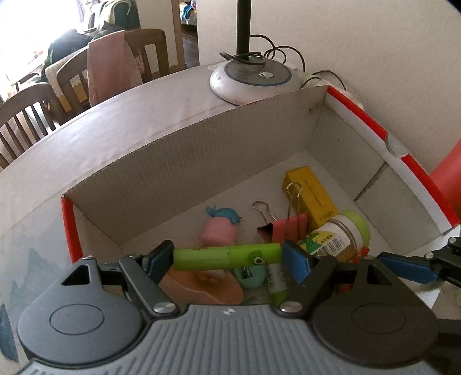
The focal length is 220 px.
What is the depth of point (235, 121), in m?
0.17
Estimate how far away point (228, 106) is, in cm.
33.2
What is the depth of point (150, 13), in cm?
117.8
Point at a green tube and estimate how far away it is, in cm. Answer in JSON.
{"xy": [245, 255], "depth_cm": 14.1}
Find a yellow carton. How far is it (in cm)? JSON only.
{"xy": [316, 202], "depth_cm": 20.1}
